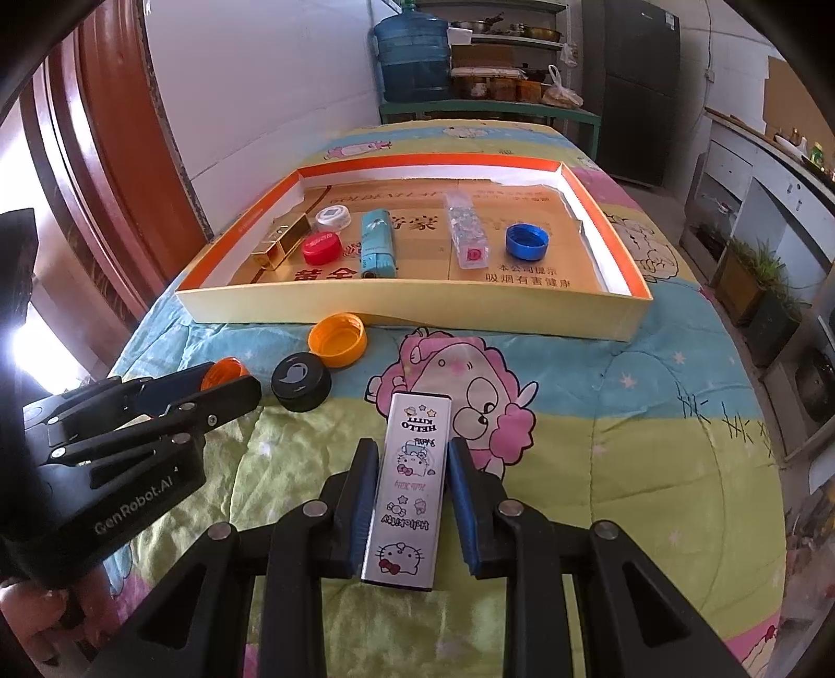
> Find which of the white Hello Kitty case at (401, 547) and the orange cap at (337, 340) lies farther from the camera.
The orange cap.
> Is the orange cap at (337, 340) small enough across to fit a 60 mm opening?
Yes.
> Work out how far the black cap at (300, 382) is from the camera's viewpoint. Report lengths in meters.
Approximately 0.146 m.
